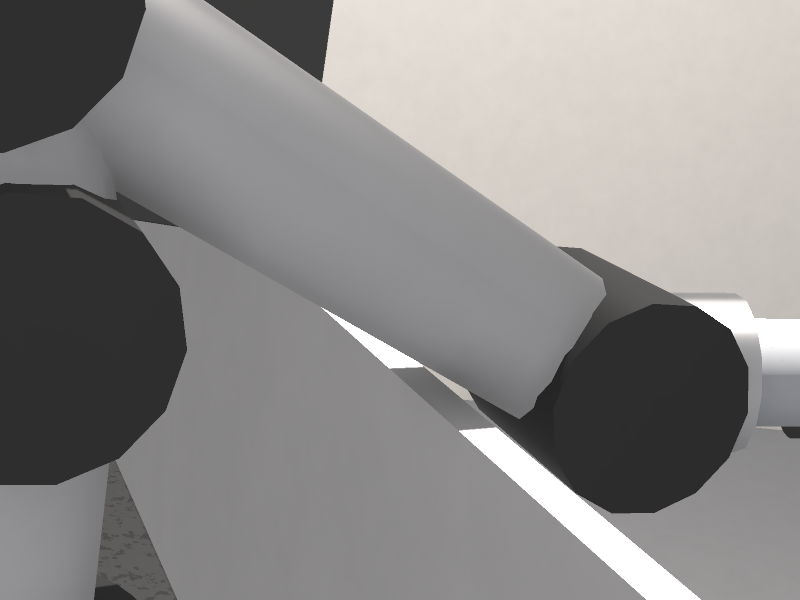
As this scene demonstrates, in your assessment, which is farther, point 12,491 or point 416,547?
point 416,547

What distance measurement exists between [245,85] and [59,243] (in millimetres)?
93

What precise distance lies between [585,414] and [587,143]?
11.479 ft

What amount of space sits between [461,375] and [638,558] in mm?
154

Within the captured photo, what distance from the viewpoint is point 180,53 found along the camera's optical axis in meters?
0.46

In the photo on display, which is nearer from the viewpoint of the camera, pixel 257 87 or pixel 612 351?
pixel 257 87

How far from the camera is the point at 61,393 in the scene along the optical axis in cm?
44.5

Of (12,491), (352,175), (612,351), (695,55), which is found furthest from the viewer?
(695,55)

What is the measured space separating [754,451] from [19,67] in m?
3.93

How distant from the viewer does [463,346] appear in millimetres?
565

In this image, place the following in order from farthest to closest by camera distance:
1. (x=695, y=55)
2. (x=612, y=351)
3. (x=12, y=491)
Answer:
1. (x=695, y=55)
2. (x=612, y=351)
3. (x=12, y=491)

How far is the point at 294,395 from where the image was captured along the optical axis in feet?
2.48

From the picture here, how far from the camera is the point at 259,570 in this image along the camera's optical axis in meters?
0.80

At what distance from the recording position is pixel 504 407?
0.61 metres

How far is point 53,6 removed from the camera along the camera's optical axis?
0.41 metres

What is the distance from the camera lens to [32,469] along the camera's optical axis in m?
0.45

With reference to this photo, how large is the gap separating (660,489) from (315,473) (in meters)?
0.20

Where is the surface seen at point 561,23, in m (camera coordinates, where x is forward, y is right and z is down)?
(3.905, 0.477, -0.817)

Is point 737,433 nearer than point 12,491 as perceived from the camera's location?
No

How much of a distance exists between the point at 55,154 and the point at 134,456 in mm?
735

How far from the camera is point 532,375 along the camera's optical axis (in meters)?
0.58

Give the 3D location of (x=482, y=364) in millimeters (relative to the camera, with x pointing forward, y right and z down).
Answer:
(576, 36, 28)

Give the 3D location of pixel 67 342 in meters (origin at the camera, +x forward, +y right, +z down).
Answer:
(0.441, -0.111, 0.014)
